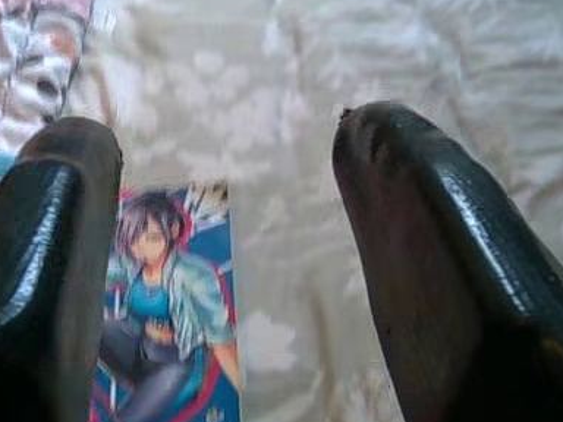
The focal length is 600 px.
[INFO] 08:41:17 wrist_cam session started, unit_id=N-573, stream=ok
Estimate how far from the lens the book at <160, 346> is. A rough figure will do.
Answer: About 0.35 m.
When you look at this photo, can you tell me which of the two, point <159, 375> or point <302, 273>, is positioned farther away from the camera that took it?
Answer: Point <302, 273>.
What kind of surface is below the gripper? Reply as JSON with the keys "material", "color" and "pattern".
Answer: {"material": "fabric", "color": "beige", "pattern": "pale floral"}
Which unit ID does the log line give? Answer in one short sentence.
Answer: The unit ID in the log line is N-573.
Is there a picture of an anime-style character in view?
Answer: Yes, there is.
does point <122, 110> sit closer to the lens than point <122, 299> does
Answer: No.
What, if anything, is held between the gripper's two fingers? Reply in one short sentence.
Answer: The gripper isn't holding anything between its fingers.
